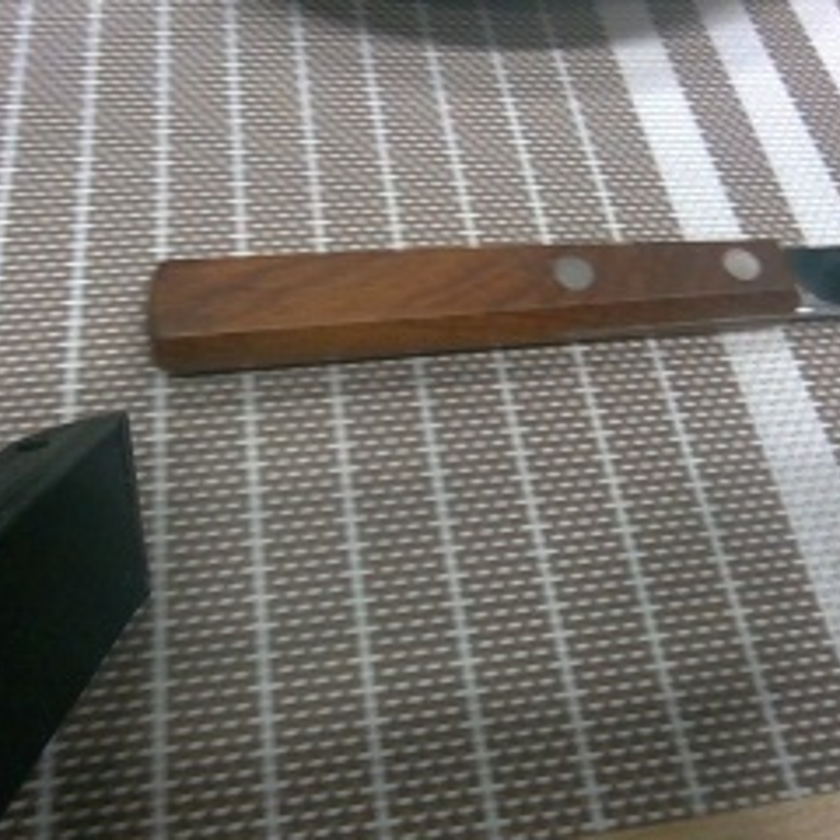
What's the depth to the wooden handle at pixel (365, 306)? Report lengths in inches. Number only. 4.3
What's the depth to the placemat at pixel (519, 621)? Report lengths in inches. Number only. 4.0
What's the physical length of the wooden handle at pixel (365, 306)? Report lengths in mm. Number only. 100
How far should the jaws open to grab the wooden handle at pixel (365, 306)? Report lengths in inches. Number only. 0.6
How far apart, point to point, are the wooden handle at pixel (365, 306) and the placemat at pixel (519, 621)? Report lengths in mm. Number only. 49
